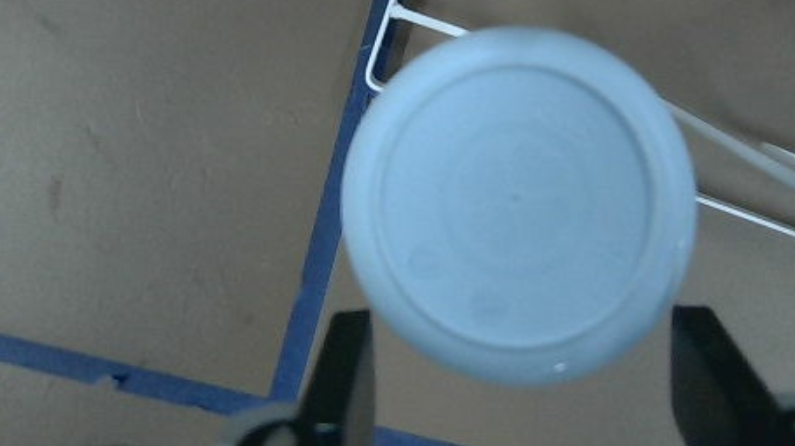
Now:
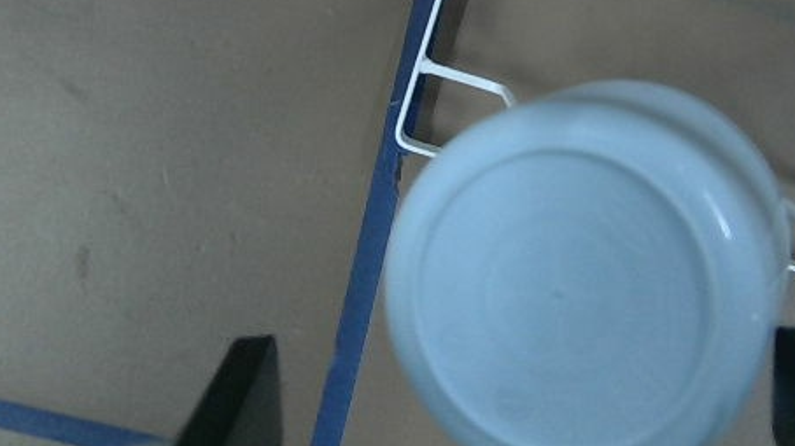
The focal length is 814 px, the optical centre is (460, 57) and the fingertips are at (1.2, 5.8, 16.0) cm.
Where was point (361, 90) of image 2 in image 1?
[333, 34]
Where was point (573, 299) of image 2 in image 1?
[529, 202]
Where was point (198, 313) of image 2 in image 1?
[168, 246]
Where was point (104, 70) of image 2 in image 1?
[79, 6]
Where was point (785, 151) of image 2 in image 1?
[735, 103]
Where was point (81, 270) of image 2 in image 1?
[53, 201]
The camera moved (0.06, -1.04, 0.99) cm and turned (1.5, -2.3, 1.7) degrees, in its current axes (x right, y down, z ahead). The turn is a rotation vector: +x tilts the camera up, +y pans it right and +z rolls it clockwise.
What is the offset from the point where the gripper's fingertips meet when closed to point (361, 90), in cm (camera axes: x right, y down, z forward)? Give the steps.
In image 1: (333, 34)
Lens distortion: small
With the camera's turn undone = (333, 34) rotated by (-1.5, 2.3, -1.7) degrees = (366, 59)
Parallax in y = 59 − 90 = -31 px
Pixels from centre = 59 − 57 = 2 px
Depth = (focal length × move down − pixels from centre × move ahead) / parallax = (814 × (-1.04) − 2 × 0.99) / (-31) = (-846.56 − 1.98) / (-31) = -848.54 / (-31) = 27.4 cm
Right of the camera = (x − centre x) × depth / focal length = (361 − 460) × 27.4 / 814 = -3.3 cm
Down from the camera = (y − centre y) × depth / focal length = (90 − 57) × 27.4 / 814 = 1.1 cm
Offset = (right, down, depth) − fingertips = (-3.3, 1.1, 27.4) − (1.2, 5.8, 16.0) = (-4.5, -4.7, 11.4) cm
Would closing now pinch that exact spot? no
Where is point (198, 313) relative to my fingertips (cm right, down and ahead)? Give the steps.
In image 1: (168, 246)
Lens distortion: small
With the camera's turn undone = (168, 246) rotated by (-1.5, 2.3, -1.7) degrees = (209, 274)
Parallax in y = 274 − 313 = -39 px
Pixels from centre = 274 − 57 = 217 px
Depth = (focal length × move down − pixels from centre × move ahead) / parallax = (814 × (-1.04) − 217 × 0.99) / (-39) = (-846.56 − 214.83) / (-39) = -1061.39 / (-39) = 27.2 cm
Right of the camera = (x − centre x) × depth / focal length = (198 − 460) × 27.2 / 814 = -8.8 cm
Down from the camera = (y − centre y) × depth / focal length = (313 − 57) × 27.2 / 814 = 8.6 cm
Offset = (right, down, depth) − fingertips = (-8.8, 8.6, 27.2) − (1.2, 5.8, 16.0) = (-10.0, 2.8, 11.2) cm
Would closing now pinch that exact spot? no
